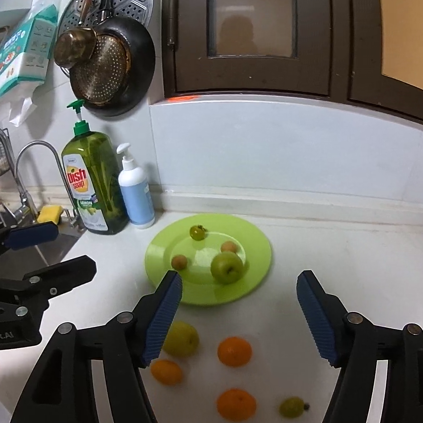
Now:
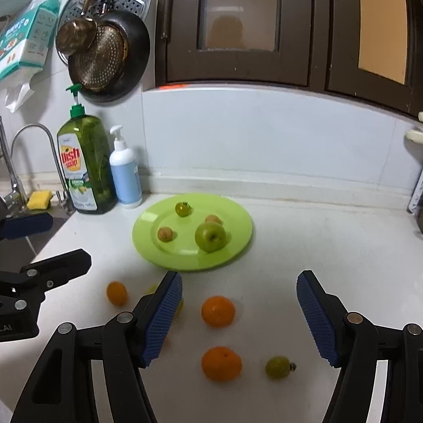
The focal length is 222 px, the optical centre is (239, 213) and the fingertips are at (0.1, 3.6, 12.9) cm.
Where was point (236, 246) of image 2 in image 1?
[254, 277]
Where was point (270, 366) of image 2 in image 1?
[284, 407]
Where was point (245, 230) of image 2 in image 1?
[263, 259]
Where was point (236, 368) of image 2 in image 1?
[250, 409]
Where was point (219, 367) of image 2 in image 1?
[234, 408]
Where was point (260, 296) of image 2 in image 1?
[277, 331]
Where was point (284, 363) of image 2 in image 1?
[298, 404]
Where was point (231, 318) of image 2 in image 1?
[247, 358]
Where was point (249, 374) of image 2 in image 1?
[263, 413]
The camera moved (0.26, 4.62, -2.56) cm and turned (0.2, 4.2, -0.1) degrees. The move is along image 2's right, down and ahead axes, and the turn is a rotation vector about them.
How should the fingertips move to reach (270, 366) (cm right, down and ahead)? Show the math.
In image 1: (284, 407)
Lens distortion: too large to triangulate
Estimated depth: about 19.9 cm
Right of the camera: about 3.4 cm
Down from the camera: about 16.6 cm
Offset = (right, down, depth) - fingertips = (3.4, 16.6, 19.9) - (0.1, 3.6, 12.9) = (3.3, 13.0, 7.0) cm
Would the fingertips close on that exact spot? no
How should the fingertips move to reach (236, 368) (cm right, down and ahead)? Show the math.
In image 1: (250, 409)
Lens distortion: too large to triangulate
Estimated depth: about 18.7 cm
Right of the camera: about -0.3 cm
Down from the camera: about 15.8 cm
Offset = (right, down, depth) - fingertips = (-0.3, 15.8, 18.7) - (0.1, 3.6, 12.9) = (-0.4, 12.2, 5.8) cm
Would the fingertips close on that exact spot? no
